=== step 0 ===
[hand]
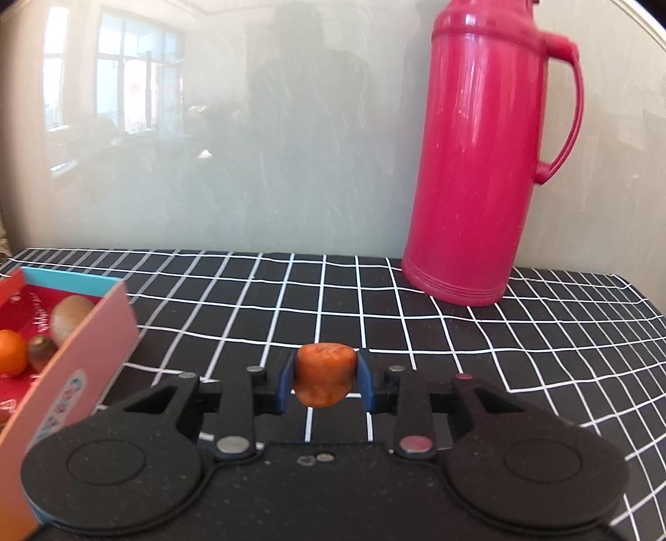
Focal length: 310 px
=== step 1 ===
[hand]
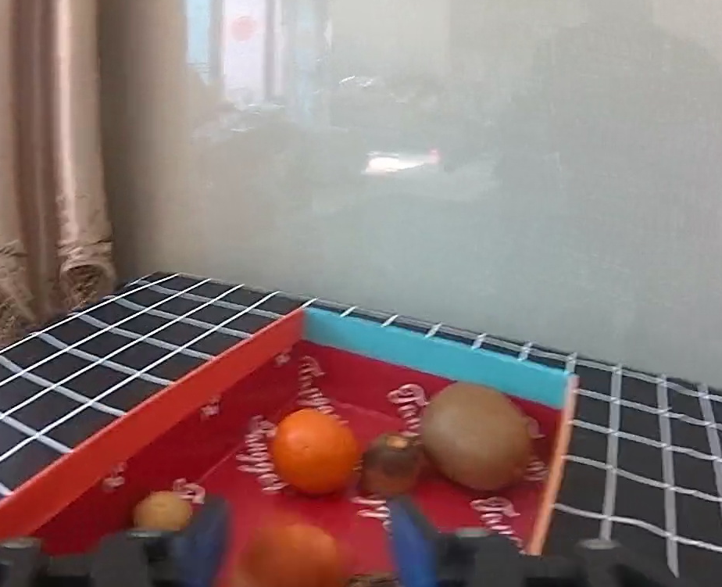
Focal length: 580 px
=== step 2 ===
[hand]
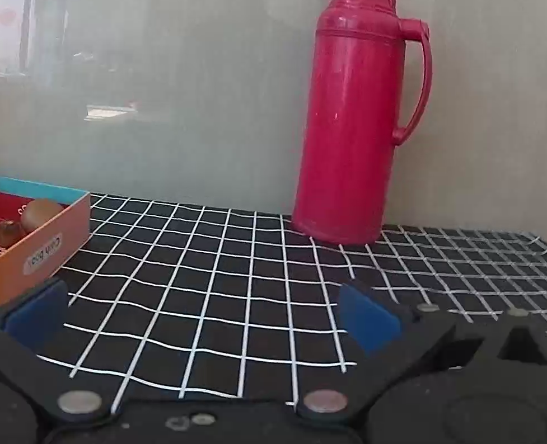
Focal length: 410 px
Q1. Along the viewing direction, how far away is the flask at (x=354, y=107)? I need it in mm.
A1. 524 mm

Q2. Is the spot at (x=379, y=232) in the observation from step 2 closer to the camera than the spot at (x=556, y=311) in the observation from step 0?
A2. nope

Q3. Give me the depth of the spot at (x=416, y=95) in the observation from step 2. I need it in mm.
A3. 635 mm

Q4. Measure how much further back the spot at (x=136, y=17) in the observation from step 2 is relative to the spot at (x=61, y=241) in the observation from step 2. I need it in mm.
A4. 195 mm

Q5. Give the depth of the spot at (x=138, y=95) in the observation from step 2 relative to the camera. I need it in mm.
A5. 622 mm

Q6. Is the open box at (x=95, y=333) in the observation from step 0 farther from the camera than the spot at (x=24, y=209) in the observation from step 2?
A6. nope

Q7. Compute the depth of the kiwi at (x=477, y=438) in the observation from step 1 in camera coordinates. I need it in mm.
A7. 275 mm

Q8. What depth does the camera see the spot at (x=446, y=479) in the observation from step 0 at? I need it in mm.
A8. 46 mm

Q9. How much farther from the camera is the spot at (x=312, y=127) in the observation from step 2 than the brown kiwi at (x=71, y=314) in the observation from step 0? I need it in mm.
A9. 383 mm

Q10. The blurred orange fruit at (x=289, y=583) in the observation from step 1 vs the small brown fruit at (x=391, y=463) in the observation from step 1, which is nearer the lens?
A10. the blurred orange fruit

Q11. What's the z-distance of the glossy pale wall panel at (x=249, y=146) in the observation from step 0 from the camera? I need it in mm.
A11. 359 mm

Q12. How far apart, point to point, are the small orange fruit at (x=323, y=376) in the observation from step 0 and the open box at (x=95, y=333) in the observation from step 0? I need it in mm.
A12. 171 mm

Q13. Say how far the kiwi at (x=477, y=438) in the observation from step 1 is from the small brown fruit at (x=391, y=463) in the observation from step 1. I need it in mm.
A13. 44 mm

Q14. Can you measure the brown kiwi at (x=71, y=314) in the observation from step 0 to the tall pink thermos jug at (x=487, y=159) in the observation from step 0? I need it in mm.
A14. 386 mm

